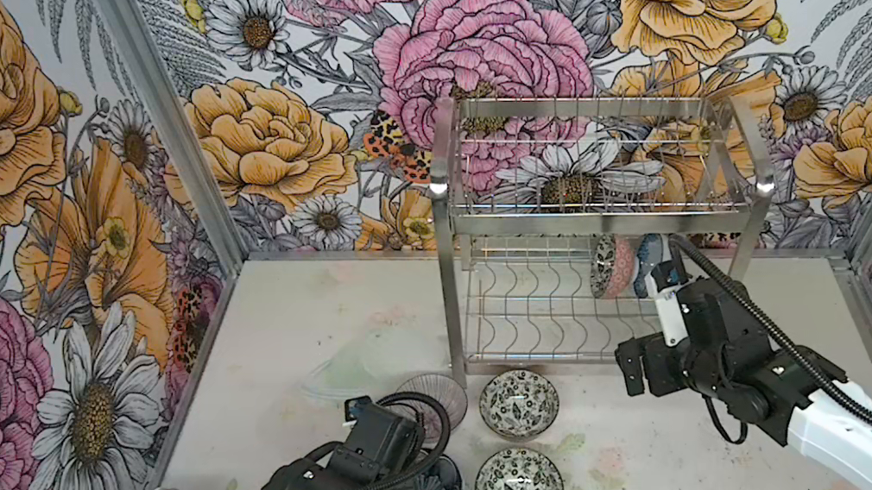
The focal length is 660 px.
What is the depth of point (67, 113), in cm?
80.7
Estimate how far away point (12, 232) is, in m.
0.72
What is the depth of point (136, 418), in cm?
94.9
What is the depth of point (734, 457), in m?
0.97
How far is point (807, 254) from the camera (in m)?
1.28
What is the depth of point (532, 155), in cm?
110.2
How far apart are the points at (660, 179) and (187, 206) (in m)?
0.80
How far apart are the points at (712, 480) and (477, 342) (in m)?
0.42
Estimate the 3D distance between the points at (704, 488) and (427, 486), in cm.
39.6
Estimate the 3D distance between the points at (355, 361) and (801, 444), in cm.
72.7
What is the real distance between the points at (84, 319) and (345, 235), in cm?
48.2
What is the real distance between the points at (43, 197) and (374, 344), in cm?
49.9
